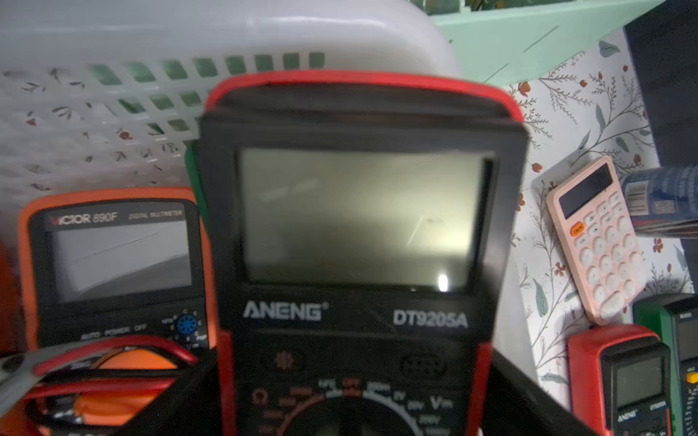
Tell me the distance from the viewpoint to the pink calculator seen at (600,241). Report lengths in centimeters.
It's roughly 23.5 cm from the lens.

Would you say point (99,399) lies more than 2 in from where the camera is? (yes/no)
Yes

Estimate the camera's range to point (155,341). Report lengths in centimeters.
Estimated at 11.1 cm.

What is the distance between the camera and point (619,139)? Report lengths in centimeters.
It's about 26.8 cm away.

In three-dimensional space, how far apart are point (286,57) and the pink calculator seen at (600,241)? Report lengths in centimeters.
~31.2 cm

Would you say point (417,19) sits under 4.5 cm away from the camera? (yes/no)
No

